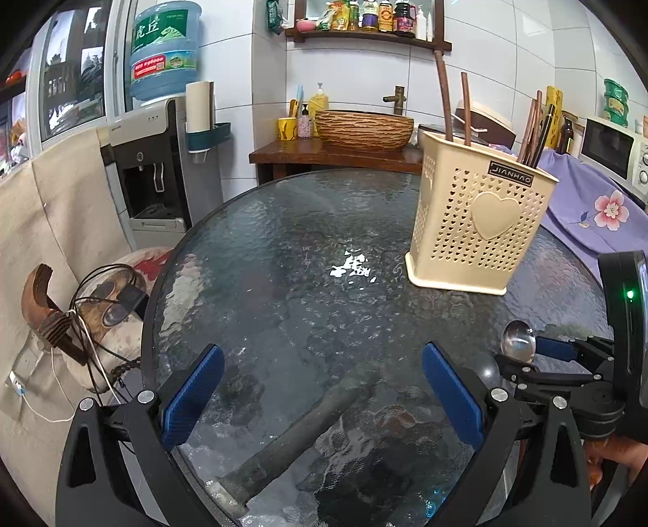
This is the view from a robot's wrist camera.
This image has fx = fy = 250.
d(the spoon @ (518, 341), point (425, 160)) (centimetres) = 20
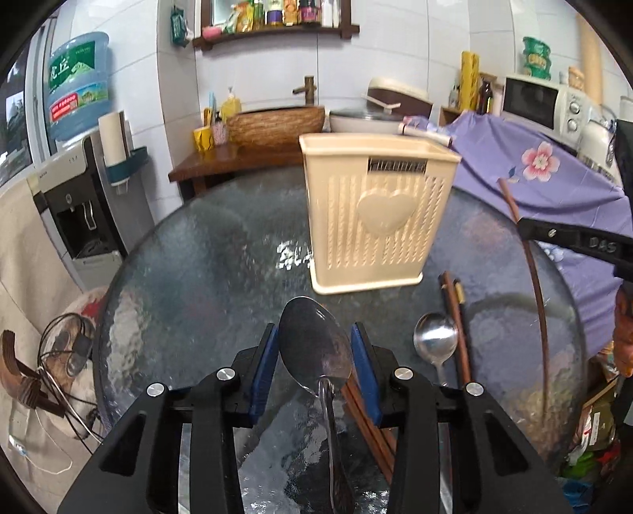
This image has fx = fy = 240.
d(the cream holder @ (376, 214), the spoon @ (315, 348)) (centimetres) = 14
